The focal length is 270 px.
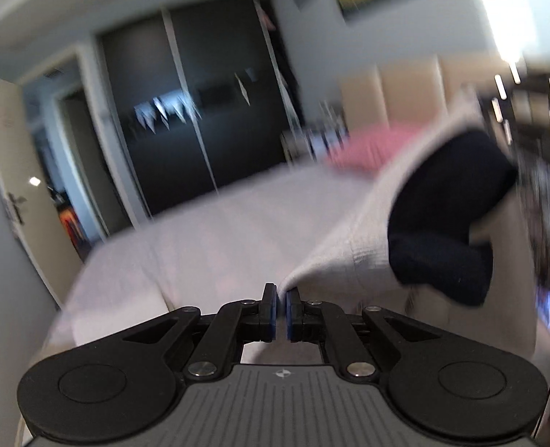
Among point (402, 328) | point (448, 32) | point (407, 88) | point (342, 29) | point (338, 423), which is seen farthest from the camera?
point (342, 29)

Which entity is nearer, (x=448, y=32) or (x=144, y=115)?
(x=448, y=32)

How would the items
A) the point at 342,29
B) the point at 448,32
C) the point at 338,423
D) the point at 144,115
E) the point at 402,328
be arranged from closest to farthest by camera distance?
1. the point at 338,423
2. the point at 402,328
3. the point at 448,32
4. the point at 342,29
5. the point at 144,115

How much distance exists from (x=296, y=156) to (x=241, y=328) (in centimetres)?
201.5

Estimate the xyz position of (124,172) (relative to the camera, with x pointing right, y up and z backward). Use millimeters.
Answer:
(-1206, 404, -1912)

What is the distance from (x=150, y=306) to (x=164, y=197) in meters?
1.77

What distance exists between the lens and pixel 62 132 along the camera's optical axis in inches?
81.62

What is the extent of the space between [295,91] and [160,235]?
5.965ft

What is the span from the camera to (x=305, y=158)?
74.40 inches

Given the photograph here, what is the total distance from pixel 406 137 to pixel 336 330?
120.9 centimetres

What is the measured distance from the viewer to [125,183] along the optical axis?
193.8 cm

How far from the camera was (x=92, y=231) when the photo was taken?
8.391 feet

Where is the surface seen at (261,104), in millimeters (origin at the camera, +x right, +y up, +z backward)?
(-124, 1041, -2222)

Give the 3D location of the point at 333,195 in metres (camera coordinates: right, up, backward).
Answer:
(0.246, 0.117, -1.128)

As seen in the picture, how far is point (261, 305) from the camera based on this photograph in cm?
10.5

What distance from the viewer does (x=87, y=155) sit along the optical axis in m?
2.40

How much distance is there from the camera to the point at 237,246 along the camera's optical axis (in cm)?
92.1

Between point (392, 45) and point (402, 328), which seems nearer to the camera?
point (402, 328)

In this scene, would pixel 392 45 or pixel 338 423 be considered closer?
pixel 338 423

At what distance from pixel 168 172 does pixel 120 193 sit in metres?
0.44

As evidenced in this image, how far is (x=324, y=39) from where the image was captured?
1.64 m

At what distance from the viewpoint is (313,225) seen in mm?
935

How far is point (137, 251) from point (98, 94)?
59.37 inches
